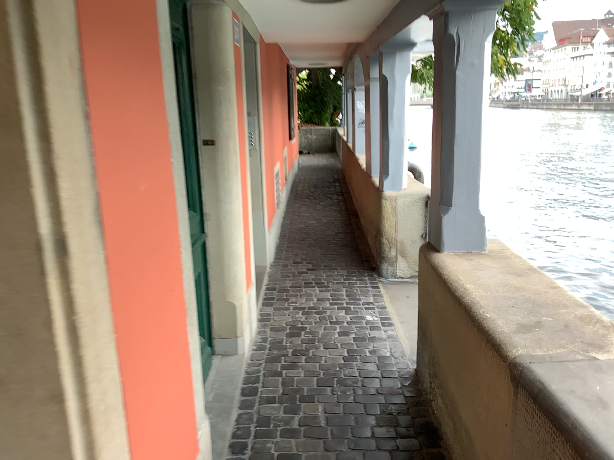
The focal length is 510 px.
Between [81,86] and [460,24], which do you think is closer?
[81,86]

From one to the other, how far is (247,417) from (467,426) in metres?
1.06

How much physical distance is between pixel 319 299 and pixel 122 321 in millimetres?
2976

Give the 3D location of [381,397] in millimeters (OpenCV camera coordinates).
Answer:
(401, 846, 2572)

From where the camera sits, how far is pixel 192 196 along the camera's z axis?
70.3 inches

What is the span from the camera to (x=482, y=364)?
167cm

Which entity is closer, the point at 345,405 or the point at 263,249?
the point at 345,405

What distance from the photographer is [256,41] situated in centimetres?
408

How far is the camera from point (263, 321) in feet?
11.7

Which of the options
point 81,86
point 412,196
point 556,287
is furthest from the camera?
point 412,196

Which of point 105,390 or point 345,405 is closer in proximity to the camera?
point 105,390

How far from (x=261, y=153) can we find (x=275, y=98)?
3.03 feet

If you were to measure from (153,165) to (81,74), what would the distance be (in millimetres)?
405

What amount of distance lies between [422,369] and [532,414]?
140 cm

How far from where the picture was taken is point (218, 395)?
98.0 inches

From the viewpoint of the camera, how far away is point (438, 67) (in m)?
2.38

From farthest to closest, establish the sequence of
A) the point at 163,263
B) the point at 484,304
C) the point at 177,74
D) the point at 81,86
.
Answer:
1. the point at 177,74
2. the point at 484,304
3. the point at 163,263
4. the point at 81,86

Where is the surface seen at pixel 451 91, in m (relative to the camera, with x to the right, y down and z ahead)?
(0.68, -0.64, 2.34)

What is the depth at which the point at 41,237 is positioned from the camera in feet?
2.66

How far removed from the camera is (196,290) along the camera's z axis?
2.56 meters

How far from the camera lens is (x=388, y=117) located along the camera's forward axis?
4184 millimetres

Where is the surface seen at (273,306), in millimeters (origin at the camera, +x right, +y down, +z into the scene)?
(-213, 573, 3818)

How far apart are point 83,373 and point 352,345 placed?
2.41m
